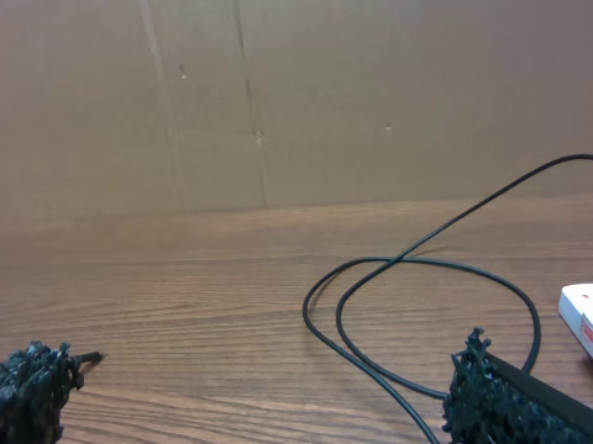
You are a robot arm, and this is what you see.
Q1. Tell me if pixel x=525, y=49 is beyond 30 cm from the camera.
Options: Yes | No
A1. Yes

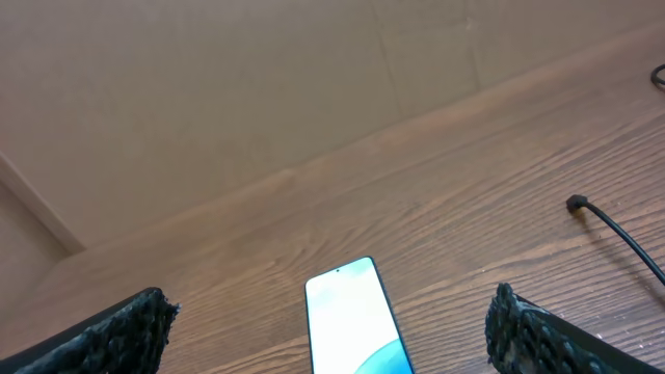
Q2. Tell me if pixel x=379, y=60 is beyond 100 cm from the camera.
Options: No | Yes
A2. No

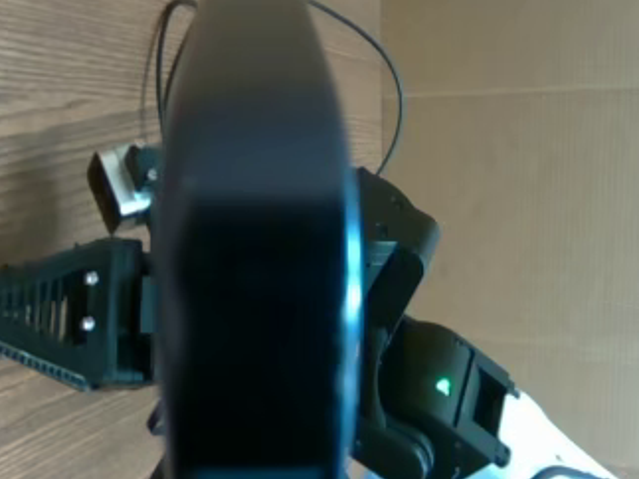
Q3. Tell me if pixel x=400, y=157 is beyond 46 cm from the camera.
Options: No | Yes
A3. Yes

